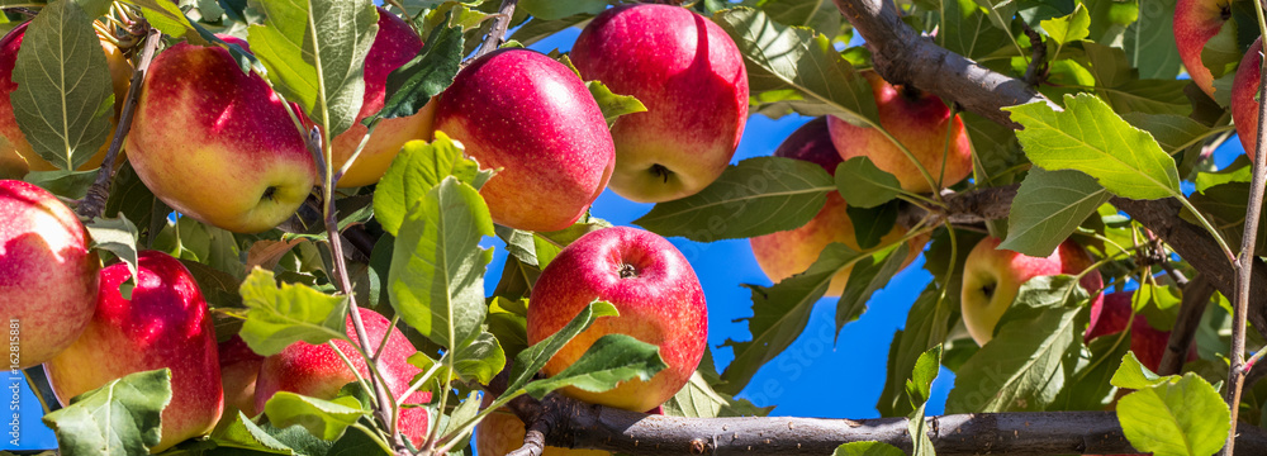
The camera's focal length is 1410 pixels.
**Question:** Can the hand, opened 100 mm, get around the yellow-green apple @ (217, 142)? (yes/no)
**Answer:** yes

